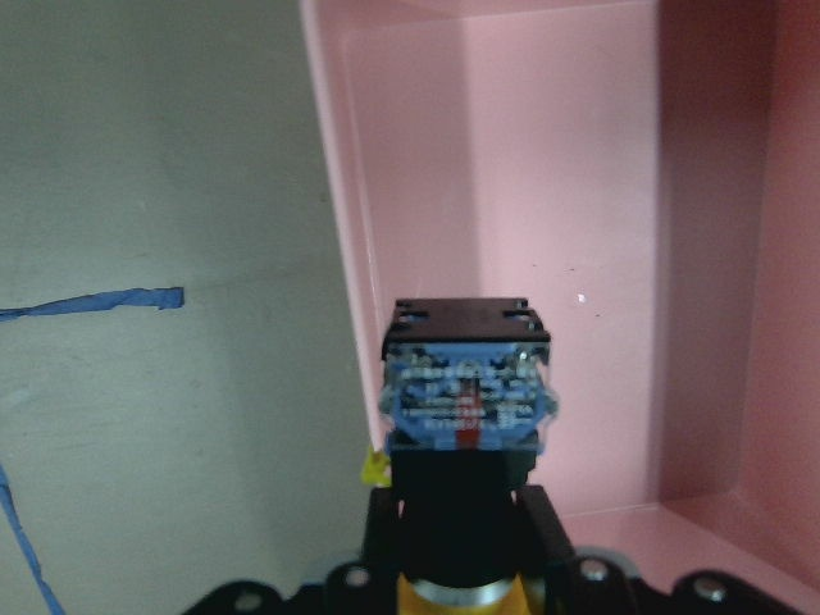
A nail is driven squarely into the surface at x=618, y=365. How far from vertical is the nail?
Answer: around 0°
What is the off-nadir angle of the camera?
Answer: around 18°
